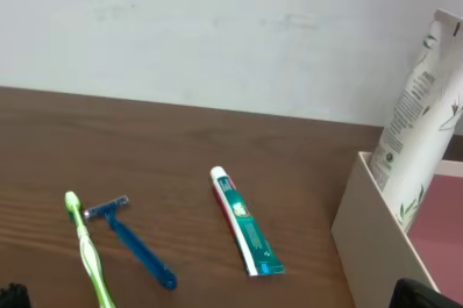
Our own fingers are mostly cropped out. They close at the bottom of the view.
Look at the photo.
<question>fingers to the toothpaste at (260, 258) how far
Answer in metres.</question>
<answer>Roughly 0.238m.</answer>
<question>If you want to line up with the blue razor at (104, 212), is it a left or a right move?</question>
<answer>Left.</answer>
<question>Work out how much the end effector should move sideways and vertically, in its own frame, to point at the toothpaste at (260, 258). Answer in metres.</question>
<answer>Right by 0.050m and down by 0.141m.</answer>
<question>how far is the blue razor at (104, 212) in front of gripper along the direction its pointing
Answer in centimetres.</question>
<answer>Roughly 23.9cm.</answer>
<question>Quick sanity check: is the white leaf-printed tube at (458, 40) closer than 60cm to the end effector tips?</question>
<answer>Yes.</answer>
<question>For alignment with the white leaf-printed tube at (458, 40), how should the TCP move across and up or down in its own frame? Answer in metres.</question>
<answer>Right by 0.166m and up by 0.040m.</answer>
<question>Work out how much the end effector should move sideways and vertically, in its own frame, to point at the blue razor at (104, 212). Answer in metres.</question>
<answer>Left by 0.095m and down by 0.129m.</answer>
